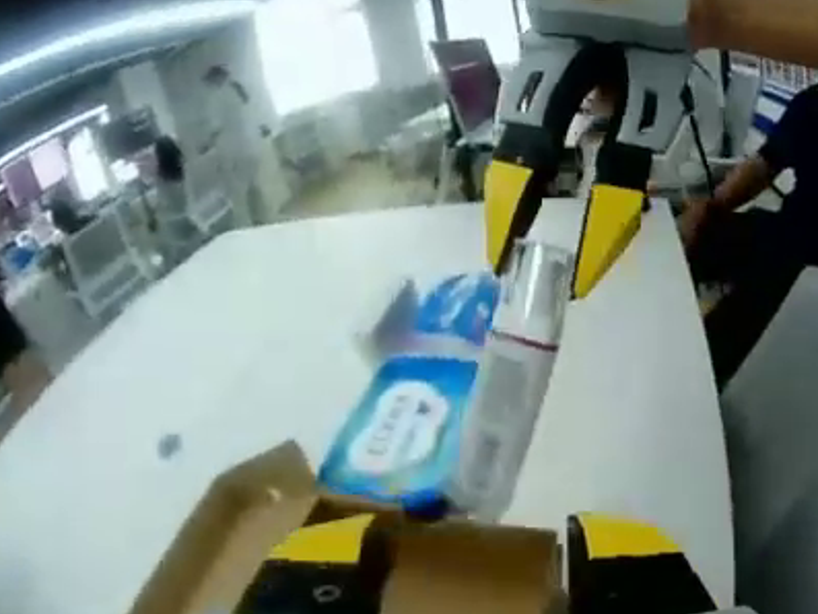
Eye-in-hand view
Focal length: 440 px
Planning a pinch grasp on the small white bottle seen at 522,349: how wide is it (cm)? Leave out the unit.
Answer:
2.7
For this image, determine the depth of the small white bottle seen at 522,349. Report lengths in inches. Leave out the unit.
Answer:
6.7
